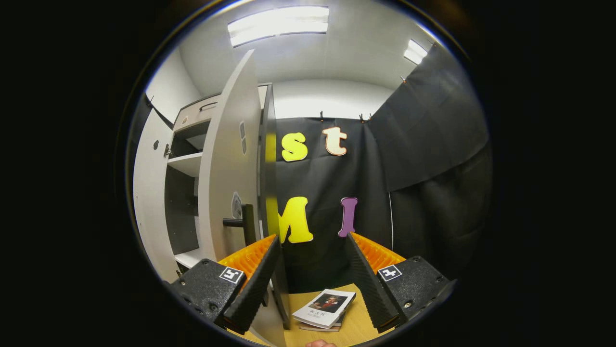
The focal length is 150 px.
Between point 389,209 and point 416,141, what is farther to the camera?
point 389,209

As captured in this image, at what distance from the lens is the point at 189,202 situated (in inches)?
23.97

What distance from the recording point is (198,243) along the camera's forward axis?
0.61m

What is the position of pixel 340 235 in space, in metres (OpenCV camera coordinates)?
(0.190, 0.335, 0.788)

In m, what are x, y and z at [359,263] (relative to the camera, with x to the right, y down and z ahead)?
(0.042, 0.072, 0.095)

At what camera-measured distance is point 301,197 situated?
2.597 ft

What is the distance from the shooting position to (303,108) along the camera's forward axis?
1092 millimetres

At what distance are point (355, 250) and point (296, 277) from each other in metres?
0.81

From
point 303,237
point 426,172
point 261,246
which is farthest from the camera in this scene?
point 303,237

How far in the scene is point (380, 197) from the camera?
844mm

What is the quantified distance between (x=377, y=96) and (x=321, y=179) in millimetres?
1406

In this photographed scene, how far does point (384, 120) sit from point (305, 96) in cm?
80.2

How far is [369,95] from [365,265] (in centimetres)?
177.1

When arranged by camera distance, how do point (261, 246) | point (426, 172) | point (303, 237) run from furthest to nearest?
point (303, 237), point (426, 172), point (261, 246)

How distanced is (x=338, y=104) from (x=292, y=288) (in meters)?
1.70

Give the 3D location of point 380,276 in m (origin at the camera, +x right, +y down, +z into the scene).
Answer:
(0.045, 0.065, 0.063)

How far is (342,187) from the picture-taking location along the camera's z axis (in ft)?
2.78

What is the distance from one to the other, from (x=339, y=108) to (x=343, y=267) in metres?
1.42

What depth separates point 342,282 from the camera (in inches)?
28.72

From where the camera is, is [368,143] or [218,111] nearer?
[218,111]

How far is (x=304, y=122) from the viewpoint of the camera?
0.90m

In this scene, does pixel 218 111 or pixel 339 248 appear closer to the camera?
pixel 218 111

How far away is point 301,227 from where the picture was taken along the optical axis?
0.76 meters
